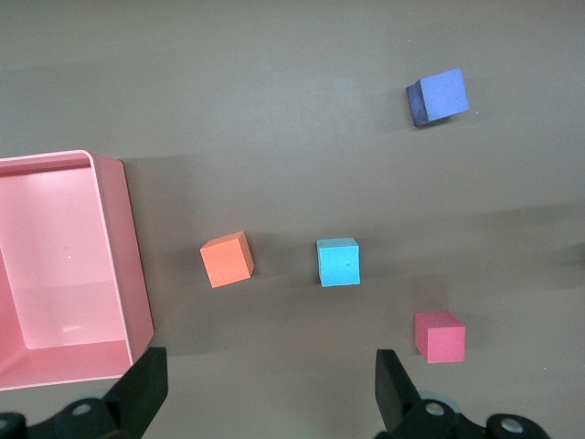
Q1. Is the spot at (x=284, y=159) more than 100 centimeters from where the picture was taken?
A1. no

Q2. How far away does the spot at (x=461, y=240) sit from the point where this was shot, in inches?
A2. approximately 22.8 inches

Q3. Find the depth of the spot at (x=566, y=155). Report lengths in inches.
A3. approximately 21.9 inches

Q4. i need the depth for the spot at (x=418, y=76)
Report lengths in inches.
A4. approximately 21.1 inches

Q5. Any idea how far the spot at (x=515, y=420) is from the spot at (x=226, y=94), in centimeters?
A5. approximately 53.5 centimeters

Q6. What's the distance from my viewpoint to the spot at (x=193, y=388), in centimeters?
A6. approximately 62.1 centimeters

